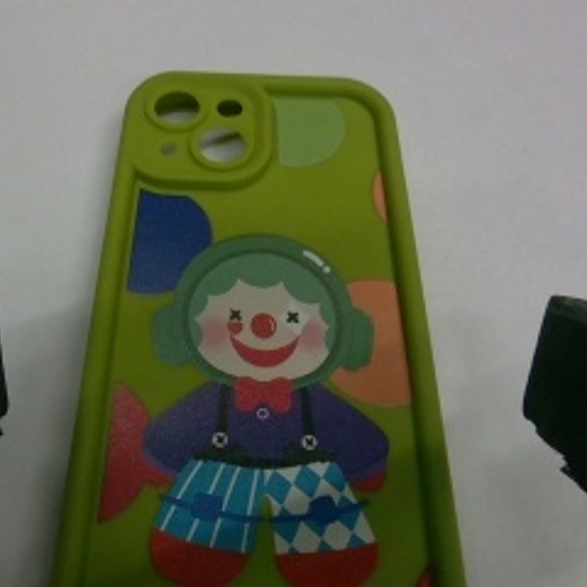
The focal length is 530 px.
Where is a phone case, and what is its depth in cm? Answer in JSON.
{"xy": [260, 470], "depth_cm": 10.6}
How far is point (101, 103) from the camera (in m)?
0.16
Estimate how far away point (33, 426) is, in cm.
12.0
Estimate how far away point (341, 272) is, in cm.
12.6
